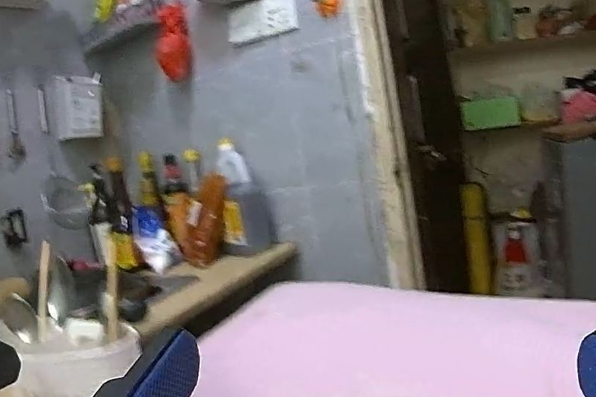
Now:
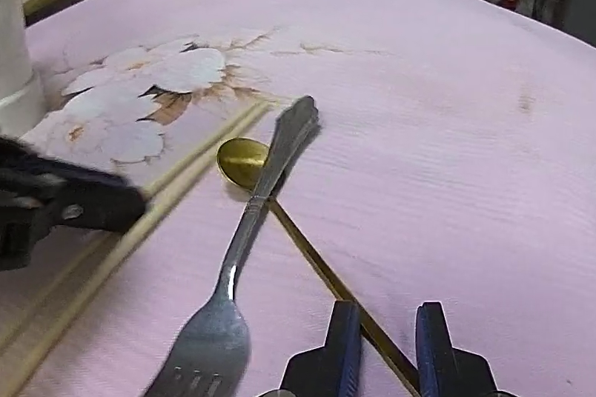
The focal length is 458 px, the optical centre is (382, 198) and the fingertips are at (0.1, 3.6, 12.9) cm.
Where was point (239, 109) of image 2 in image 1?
out of view
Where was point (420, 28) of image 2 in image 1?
[461, 359]
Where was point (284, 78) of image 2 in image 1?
out of view
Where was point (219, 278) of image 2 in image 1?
out of view
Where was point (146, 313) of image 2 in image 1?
out of view
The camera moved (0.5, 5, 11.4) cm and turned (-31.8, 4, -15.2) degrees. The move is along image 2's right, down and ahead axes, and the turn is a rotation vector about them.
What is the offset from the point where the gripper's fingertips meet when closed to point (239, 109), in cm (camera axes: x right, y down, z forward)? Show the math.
Match in image 1: out of view, so can't triangulate
Depth by eye ≈ 22.4 cm
Right of the camera ≈ -7.4 cm
Down from the camera ≈ -4.6 cm
Offset = (right, down, depth) - fingertips = (-7.4, -4.6, 22.4) - (0.1, 3.6, 12.9) = (-7.5, -8.2, 9.5) cm
Would closing now pinch that exact spot? no
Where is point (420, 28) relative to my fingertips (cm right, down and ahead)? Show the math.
Match in image 1: (461, 359)
Lens distortion: too large to triangulate
Depth by eye ≈ 32.4 cm
Right of the camera ≈ 2.9 cm
Down from the camera ≈ -12.7 cm
Offset = (right, down, depth) - fingertips = (2.9, -12.7, 32.4) - (0.1, 3.6, 12.9) = (2.8, -16.3, 19.5) cm
Would closing now pinch that exact spot? no
